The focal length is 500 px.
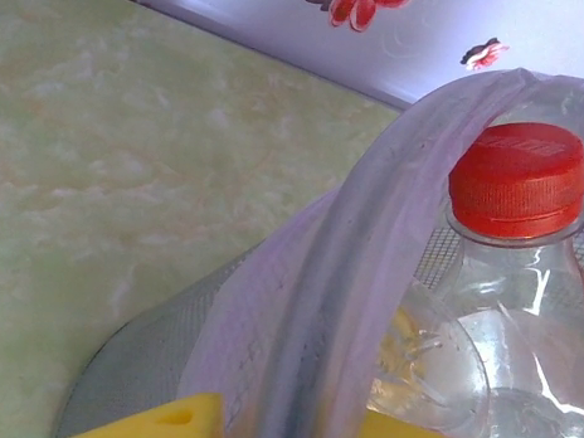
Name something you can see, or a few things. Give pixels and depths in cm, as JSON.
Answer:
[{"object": "table", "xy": [4, 180], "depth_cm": 31.6}, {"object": "bin", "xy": [307, 307], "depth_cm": 7.4}]

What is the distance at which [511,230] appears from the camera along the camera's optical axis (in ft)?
0.390

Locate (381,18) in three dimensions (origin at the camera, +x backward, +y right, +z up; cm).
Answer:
(-47.2, 8.3, 18.7)

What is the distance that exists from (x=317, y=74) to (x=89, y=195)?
288 mm

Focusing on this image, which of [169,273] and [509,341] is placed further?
[169,273]

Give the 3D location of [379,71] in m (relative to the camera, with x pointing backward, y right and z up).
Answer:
(-0.541, 0.093, 0.158)

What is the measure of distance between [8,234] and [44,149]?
68mm

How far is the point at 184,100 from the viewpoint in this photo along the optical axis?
41.6 cm

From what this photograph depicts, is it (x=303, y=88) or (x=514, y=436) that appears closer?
(x=514, y=436)

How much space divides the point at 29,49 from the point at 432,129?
13.91 inches

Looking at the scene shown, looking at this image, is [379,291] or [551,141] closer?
[379,291]

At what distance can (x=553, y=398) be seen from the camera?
136 millimetres

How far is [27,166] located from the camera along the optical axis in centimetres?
32.7

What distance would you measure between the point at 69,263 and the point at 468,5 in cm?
40.7

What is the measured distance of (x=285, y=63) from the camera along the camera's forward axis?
499 mm

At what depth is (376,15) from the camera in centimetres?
46.8

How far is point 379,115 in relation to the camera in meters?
0.556

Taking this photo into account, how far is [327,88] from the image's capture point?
521mm
